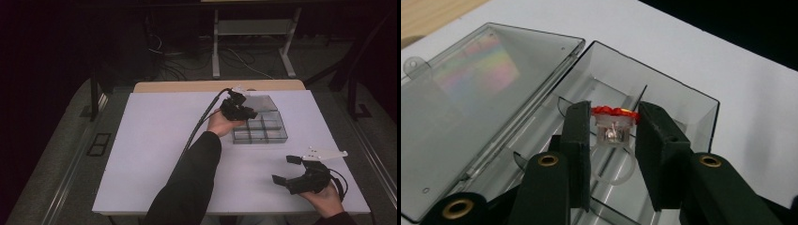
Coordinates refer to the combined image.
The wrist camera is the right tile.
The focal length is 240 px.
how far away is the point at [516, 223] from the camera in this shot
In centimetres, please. 4.9
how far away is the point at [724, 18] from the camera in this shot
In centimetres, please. 36.3
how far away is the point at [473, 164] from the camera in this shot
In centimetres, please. 13.8
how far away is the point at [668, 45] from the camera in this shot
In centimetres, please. 31.5
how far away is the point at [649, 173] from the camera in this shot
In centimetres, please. 8.8
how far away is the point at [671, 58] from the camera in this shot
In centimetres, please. 30.2
